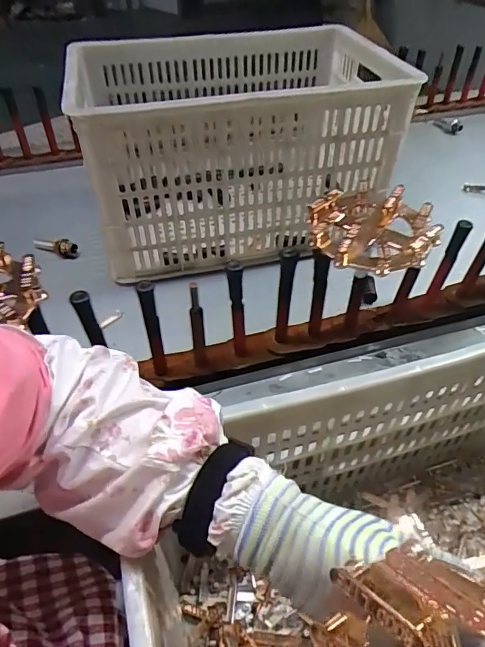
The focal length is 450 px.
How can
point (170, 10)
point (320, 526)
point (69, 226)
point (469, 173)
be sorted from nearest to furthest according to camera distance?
point (320, 526) → point (69, 226) → point (469, 173) → point (170, 10)

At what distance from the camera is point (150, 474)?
293 millimetres

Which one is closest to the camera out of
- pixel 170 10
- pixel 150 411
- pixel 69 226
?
pixel 150 411

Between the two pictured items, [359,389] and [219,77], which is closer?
[359,389]

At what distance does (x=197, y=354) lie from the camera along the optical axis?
1.824 ft

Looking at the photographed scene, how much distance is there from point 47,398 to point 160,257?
1.307ft

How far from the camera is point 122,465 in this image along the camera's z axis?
1.001 feet

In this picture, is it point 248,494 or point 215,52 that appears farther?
point 215,52

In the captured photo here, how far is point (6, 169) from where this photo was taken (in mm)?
837

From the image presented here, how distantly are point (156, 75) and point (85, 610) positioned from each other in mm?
700

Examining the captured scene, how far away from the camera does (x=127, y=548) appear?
0.989 ft

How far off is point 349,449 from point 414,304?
227 millimetres

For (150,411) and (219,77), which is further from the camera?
(219,77)

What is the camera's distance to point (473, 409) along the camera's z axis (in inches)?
21.64

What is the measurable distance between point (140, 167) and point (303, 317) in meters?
0.279

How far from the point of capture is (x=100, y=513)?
31.2 centimetres

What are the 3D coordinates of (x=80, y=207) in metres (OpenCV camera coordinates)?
(-0.306, -0.219, 0.842)

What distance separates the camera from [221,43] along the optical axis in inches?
26.03

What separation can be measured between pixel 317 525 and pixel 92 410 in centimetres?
16.7

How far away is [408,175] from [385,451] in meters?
0.949

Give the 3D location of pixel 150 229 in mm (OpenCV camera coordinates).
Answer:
(-129, -131, 621)

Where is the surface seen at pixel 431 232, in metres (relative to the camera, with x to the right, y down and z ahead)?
(0.191, -0.092, 0.451)

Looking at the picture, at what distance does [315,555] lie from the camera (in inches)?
10.74
